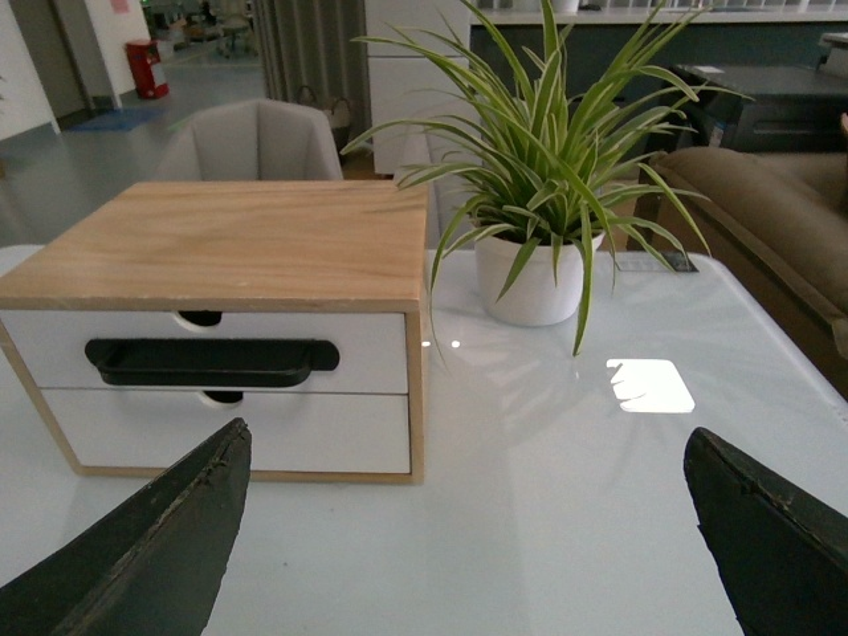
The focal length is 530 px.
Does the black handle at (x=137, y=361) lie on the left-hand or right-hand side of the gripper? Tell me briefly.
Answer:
The black handle at (x=137, y=361)? left.
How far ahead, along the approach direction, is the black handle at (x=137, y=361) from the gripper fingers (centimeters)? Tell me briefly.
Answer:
26 cm or so.
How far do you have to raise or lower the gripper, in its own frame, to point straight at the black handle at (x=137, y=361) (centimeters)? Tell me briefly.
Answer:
Move the gripper 16 cm down.
